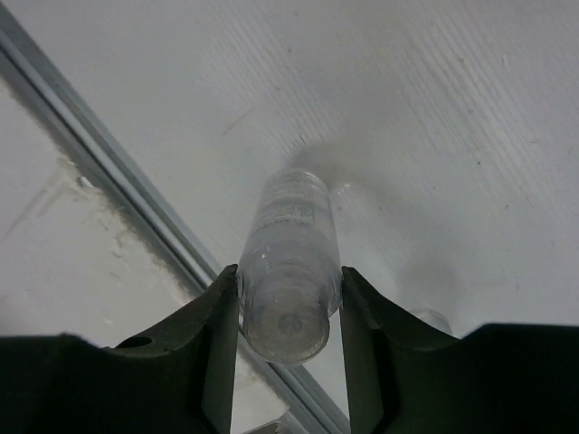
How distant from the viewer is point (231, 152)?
24.8 centimetres

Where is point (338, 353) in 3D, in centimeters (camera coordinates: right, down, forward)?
(3.7, 11.1, 29.2)

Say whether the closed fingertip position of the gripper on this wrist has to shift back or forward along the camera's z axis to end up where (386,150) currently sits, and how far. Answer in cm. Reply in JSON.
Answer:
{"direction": "forward", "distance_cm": 7.7}

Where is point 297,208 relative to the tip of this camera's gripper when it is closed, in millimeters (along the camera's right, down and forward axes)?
(3, -28, 5)

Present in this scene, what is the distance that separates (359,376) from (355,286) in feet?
0.091

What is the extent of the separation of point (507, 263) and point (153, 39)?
277mm

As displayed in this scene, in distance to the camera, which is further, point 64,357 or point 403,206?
point 403,206

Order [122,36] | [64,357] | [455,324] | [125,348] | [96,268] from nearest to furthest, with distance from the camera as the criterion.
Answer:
[64,357], [125,348], [122,36], [455,324], [96,268]

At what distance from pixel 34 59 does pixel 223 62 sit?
5.76 inches

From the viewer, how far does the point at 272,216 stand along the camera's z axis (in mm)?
149

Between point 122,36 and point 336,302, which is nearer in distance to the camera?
point 336,302

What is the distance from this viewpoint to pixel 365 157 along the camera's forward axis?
0.230m

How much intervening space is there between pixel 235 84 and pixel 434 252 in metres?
0.174

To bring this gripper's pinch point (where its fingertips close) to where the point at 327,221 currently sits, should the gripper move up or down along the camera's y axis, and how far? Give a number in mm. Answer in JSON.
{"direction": "up", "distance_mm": 23}

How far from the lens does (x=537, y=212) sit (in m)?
0.219

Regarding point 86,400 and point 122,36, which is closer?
point 86,400

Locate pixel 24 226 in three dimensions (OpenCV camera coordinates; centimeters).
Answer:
(-23.4, 0.6, 30.6)

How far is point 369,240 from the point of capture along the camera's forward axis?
25.0cm

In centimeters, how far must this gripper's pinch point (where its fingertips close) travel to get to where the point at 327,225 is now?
2.7

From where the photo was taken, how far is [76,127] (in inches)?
10.57

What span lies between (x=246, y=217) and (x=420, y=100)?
141 mm

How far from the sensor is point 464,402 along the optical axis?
1.85 inches

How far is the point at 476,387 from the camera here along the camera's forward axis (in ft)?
0.144

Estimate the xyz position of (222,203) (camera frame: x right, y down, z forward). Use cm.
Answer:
(-5.3, -1.2, 26.5)

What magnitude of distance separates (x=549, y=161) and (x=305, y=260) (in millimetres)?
177

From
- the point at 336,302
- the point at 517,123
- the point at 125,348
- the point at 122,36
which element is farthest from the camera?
the point at 122,36

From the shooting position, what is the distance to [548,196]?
21.5cm
